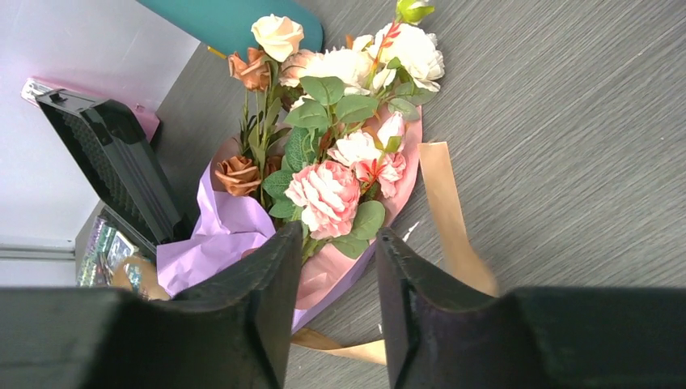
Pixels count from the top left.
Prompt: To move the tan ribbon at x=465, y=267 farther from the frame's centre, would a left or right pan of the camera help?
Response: left

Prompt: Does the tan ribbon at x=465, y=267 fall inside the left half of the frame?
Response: no

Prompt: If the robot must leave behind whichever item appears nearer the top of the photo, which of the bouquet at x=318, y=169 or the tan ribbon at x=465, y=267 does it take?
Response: the tan ribbon

